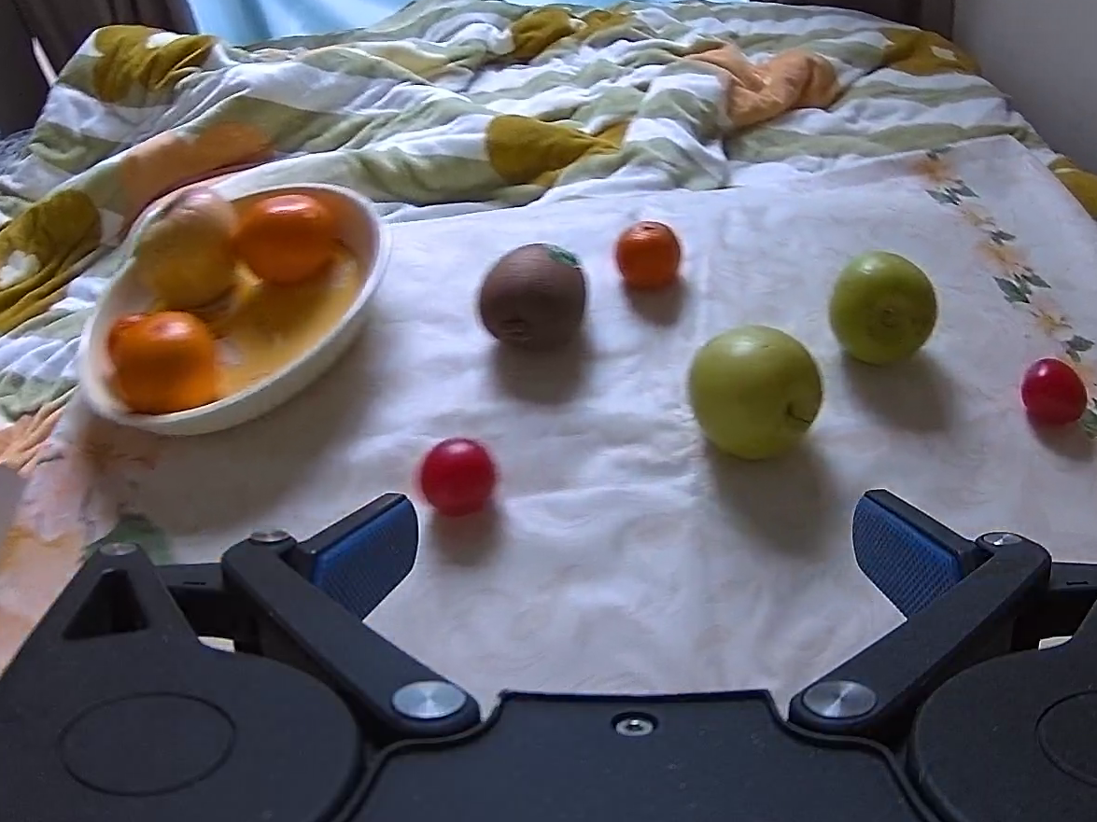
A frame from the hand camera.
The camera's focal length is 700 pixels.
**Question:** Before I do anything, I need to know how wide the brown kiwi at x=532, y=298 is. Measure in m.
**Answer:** Around 0.049 meters, I'd say.

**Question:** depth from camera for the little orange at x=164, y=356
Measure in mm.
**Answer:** The camera is 268 millimeters from the little orange at x=164, y=356.

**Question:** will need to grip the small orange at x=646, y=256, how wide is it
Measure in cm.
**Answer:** Maybe 3.3 centimeters.

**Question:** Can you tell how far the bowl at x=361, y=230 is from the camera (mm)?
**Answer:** About 370 millimeters from the camera.

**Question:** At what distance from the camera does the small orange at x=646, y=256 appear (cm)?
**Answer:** Looks like 34.7 centimeters.

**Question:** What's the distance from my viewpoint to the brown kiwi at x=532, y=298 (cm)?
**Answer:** Close to 30.9 centimeters.

